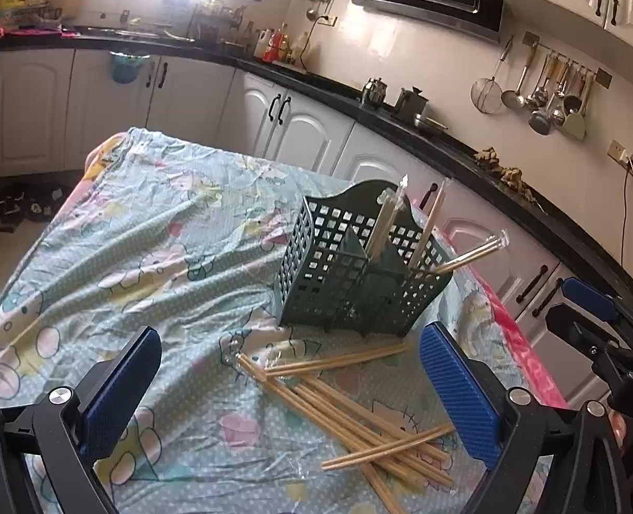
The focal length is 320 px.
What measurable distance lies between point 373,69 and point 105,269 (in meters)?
1.660

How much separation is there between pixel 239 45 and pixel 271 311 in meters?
1.773

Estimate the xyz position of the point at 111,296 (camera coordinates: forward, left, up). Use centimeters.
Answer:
(26.6, 20.1, -4.1)

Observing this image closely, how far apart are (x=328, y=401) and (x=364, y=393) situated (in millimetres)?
42

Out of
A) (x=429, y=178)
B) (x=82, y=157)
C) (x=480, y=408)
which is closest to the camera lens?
(x=480, y=408)

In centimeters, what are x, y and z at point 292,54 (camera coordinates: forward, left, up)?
(168.3, 12.1, 124.7)

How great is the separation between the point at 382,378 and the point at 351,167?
854 millimetres

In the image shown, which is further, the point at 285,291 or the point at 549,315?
the point at 285,291

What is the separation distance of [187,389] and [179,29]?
2025 millimetres

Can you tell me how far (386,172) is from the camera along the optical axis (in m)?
0.969

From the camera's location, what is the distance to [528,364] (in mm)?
461

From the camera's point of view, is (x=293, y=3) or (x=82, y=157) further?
(x=293, y=3)

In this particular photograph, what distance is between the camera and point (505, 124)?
1.108 m

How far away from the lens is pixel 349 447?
9.56 inches

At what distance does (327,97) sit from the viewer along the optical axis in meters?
1.047

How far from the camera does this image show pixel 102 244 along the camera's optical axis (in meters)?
0.307

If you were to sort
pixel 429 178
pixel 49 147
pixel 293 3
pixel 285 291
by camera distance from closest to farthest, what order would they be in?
pixel 285 291
pixel 429 178
pixel 49 147
pixel 293 3

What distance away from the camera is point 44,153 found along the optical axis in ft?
3.209

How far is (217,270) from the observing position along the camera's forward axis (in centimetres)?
36.4

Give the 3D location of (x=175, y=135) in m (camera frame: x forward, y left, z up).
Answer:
(1.420, 0.704, 0.618)

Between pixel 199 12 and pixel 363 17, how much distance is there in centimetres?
97.8

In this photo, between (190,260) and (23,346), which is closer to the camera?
(23,346)

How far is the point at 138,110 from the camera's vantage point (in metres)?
1.196
